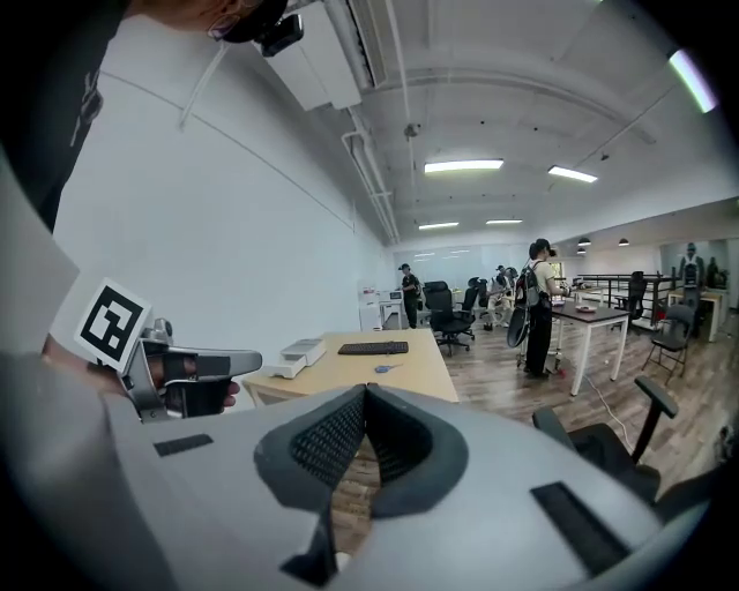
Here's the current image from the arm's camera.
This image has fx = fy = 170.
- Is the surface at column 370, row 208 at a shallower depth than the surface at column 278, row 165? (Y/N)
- N
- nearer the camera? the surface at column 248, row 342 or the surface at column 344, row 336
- The surface at column 248, row 342, it seems.
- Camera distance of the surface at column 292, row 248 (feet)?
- The depth is 4 ft.
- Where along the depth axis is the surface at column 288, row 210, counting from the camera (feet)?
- The surface at column 288, row 210 sits about 4 ft away.
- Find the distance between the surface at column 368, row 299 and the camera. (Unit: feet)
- Looks like 9 ft.
